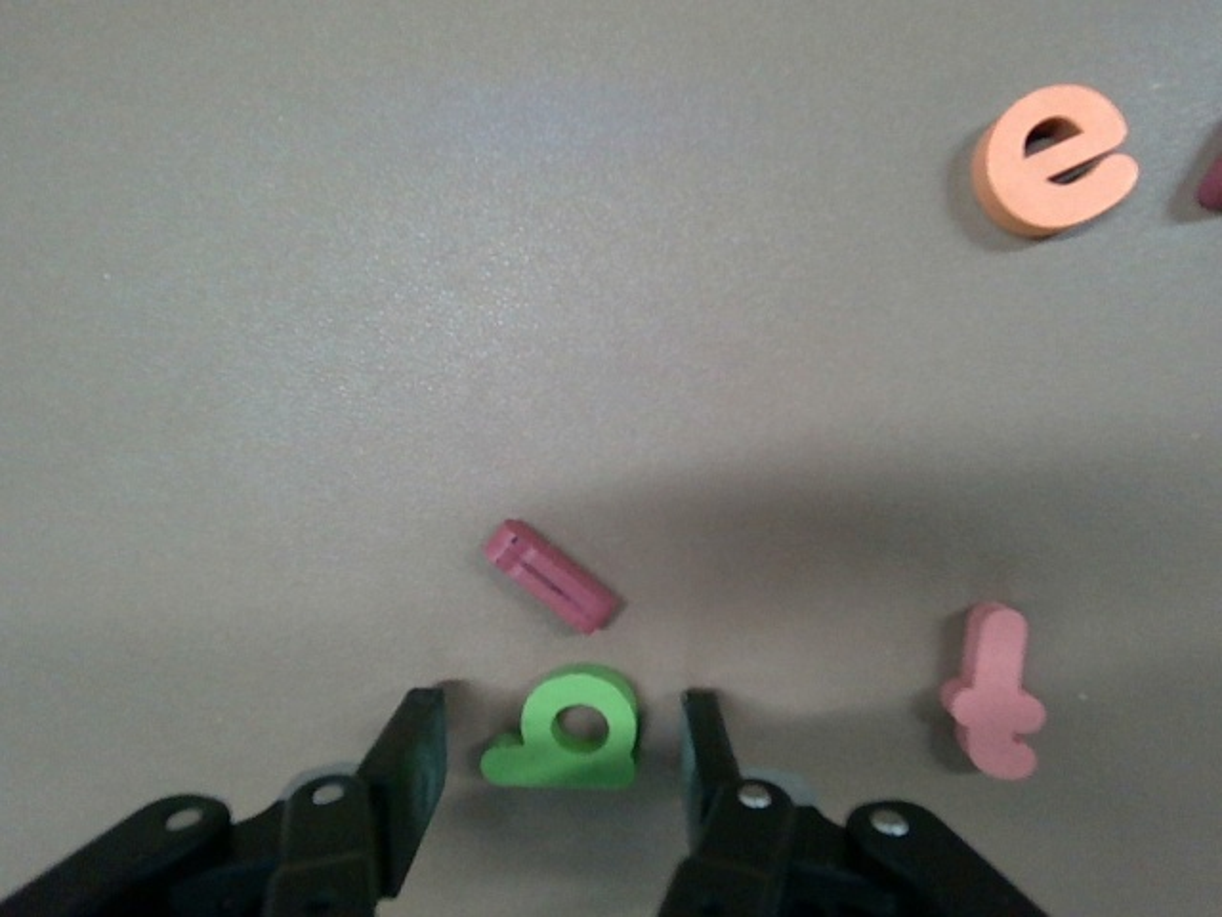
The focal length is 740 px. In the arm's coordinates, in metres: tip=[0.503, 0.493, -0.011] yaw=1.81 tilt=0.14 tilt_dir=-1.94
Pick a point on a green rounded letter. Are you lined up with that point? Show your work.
Green rounded letter: at (575, 732)
Spot straight below the gripper: (567, 730)
Gap right in the image ≈ 0.002 m
Gap up in the image ≈ 0.001 m
Image right, in the arm's axes = (cos(yaw), sin(yaw)) = (cos(1.81), sin(1.81)) = (-0.237, 0.972)
Image up, in the arm's axes = (-sin(yaw), cos(yaw)) = (-0.972, -0.237)
Move = gap right × image right + gap up × image up = 0.002 × (-0.237, 0.972) + 0.001 × (-0.972, -0.237) = (-0.001, 0.002) m
New position = tip + move = (0.503, 0.493) + (-0.001, 0.002) = (0.502, 0.495) m
Distance to move = √((-0.001)² + 0.002²) = 0.002 m
Lined up (within 0.02 m)? 0.002 < 0.02, so yes
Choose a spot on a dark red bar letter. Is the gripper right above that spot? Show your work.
Dark red bar letter: at (550, 574)
Spot straight below the gripper: (567, 730)
Gap right in the image ≈ 0.000 m
Gap up in the image ≈ 0.037 m
Image right, in the arm's axes = (cos(yaw), sin(yaw)) = (cos(1.81), sin(1.81)) = (-0.237, 0.972)
Image up, in the arm's axes = (-sin(yaw), cos(yaw)) = (-0.972, -0.237)
Move = gap right × image right + gap up × image up = 0.000 × (-0.237, 0.972) + 0.037 × (-0.972, -0.237) = (-0.036, -0.009) m
New position = tip + move = (0.503, 0.493) + (-0.036, -0.009) = (0.467, 0.484) m
Distance to move = √((-0.036)² + (-0.009)²) = 0.037 m
Lined up (within 0.02 m)? 0.037 ≥ 0.02, so no
